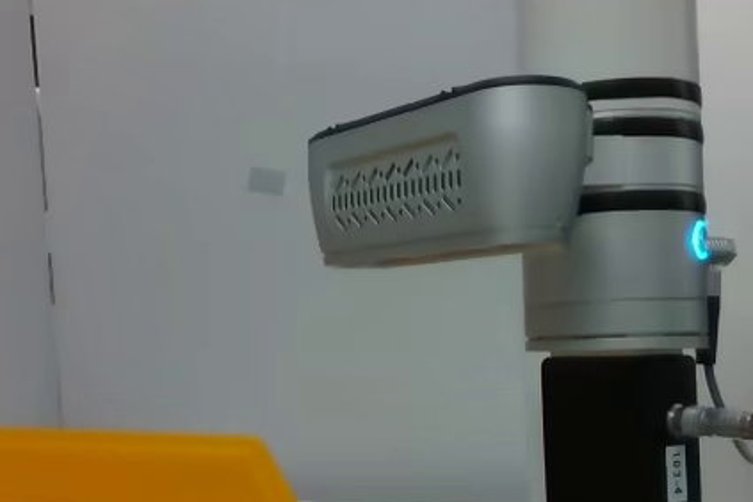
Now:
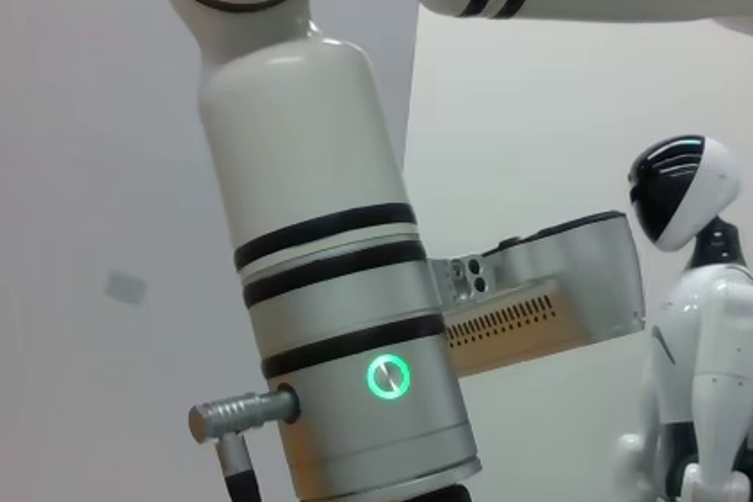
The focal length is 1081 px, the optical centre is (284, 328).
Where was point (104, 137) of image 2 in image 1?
[226, 43]
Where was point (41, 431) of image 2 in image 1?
[212, 322]
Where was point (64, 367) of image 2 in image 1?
[223, 262]
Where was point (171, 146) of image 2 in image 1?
[290, 40]
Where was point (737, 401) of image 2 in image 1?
out of view
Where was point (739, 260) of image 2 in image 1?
out of view
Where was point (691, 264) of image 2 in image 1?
out of view
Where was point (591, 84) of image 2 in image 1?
out of view
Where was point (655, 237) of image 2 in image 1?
out of view
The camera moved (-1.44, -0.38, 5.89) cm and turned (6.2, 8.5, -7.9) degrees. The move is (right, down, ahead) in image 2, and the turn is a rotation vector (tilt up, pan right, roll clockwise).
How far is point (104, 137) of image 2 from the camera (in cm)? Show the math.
Match in image 1: (226, 43)
Lens distortion: small
Corrected for the turn = (226, 43) rotated by (-6.2, -8.5, 7.9) degrees = (98, 145)
Parallax in y = 145 - 137 = 8 px, too small to triangulate
Depth by eye ≈ 82.9 cm
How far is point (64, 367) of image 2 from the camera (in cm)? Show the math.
Match in image 1: (223, 262)
Lens distortion: small
Corrected for the turn = (223, 262) rotated by (-6.2, -8.5, 7.9) degrees = (62, 360)
Parallax in y = 360 - 367 = -7 px, too small to triangulate
Depth by eye ≈ 82.9 cm
